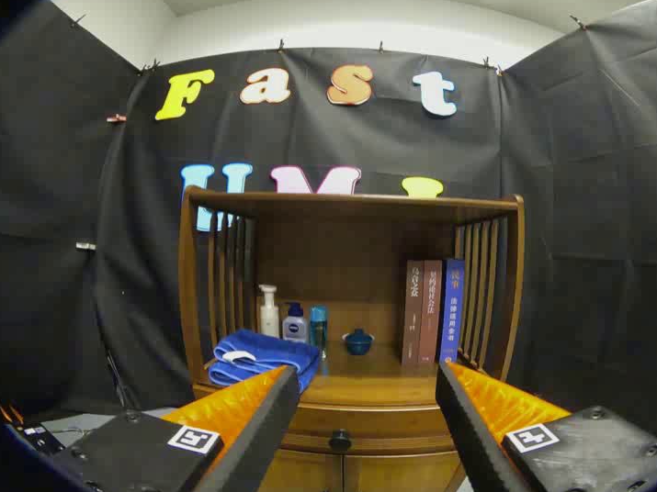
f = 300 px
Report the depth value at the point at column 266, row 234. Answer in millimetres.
Around 803 mm

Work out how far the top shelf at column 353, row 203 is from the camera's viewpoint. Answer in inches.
Around 18 in

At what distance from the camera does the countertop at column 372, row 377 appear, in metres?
Around 0.54 m

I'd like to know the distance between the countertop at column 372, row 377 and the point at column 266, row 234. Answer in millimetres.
Around 493 mm

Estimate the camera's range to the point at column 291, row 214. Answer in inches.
Around 25 in

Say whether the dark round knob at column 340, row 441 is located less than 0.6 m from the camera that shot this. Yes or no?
Yes

